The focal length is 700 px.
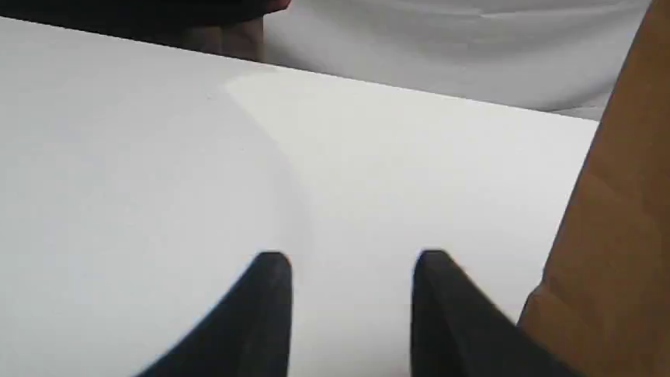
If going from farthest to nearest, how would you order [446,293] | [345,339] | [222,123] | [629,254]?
[222,123] > [345,339] > [629,254] > [446,293]

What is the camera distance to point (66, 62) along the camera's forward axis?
60.0 centimetres

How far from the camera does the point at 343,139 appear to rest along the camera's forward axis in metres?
0.596

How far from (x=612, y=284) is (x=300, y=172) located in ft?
0.922

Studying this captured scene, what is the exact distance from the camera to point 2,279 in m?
0.378

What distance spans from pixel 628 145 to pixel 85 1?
600 mm

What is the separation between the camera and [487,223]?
0.535 m

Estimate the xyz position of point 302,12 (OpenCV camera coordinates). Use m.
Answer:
(-0.056, -0.301, 1.174)

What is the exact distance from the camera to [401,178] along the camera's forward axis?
22.15 inches

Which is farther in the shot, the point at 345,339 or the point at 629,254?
the point at 345,339

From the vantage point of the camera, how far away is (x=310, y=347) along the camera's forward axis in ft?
1.273

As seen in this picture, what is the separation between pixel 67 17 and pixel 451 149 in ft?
1.366

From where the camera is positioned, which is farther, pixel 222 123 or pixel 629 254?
pixel 222 123

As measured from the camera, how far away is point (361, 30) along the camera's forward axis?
1.211 metres

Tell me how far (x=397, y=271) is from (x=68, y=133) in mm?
256

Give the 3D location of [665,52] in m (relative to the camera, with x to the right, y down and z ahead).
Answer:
(0.123, -0.051, 0.257)

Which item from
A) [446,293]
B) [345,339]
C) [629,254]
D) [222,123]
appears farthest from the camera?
[222,123]

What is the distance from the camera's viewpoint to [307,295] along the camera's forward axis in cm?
42.2

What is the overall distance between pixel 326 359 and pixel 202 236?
118 millimetres

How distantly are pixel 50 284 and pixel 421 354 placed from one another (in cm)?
32.2

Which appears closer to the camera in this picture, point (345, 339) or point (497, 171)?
point (345, 339)

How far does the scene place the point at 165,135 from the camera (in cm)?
53.5

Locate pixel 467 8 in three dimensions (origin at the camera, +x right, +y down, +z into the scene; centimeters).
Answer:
(23.3, -31.5, 120.5)
